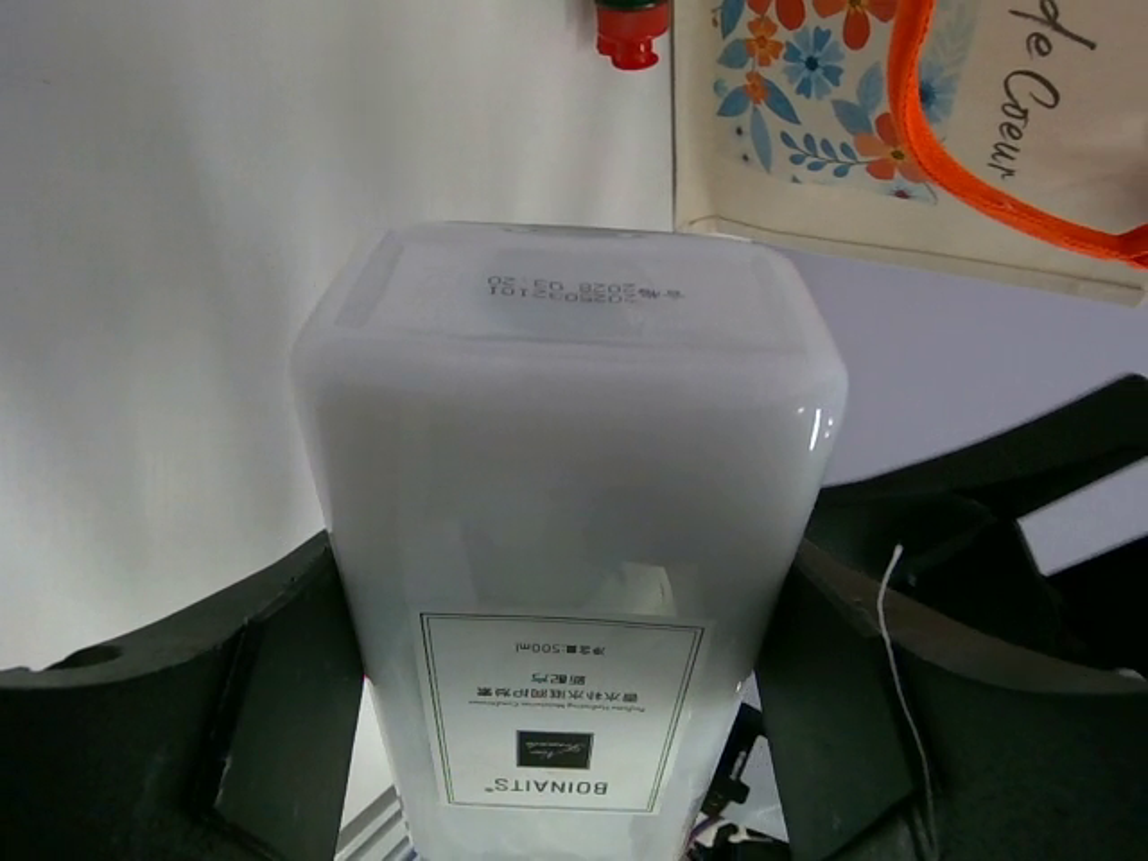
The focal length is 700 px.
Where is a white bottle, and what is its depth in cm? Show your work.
Position in the image: (565, 540)
Edges: (332, 542), (799, 542)
Size in pixels = 799 − 332 = 467 px
Actual size ≈ 6.7 cm
Depth = focal length × actual size / size in pixels = 700 × 6.7 / 467 = 10.0 cm
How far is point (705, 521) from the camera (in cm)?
9.2
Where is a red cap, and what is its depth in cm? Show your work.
Position in the image: (632, 27)
Edges: (598, 35), (657, 35)
Size in pixels = 657 − 598 = 59 px
Actual size ≈ 2.5 cm
Depth = focal length × actual size / size in pixels = 700 × 2.5 / 59 = 29.7 cm
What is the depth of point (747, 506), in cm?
9.2
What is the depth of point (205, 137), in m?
0.18
